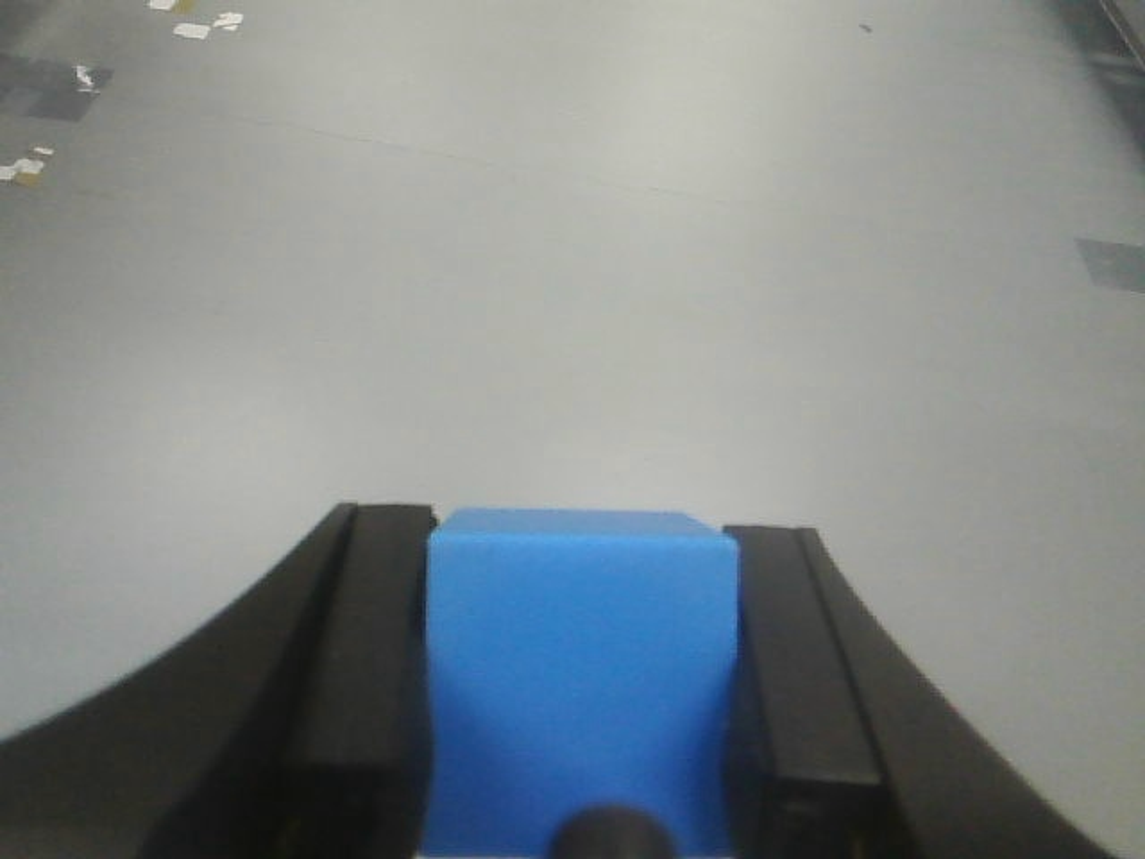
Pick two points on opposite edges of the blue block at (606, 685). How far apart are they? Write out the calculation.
True size ~ 3.1 cm
Endpoints: (429, 682), (728, 688)
Size in the image = sqrt((728 - 429)**2 + (688 - 682)**2) = 299 px
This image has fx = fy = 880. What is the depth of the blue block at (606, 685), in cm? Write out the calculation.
Distance from the camera = focal length * true size / size in the image = 880 * 3.1 / 299 = 9.1 cm
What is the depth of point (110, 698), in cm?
7.2
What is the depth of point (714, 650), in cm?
9.1
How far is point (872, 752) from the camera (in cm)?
7.4
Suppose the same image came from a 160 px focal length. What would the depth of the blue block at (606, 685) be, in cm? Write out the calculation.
Distance from the camera = focal length * true size / size in the image = 160 * 3.1 / 299 = 1.7 cm
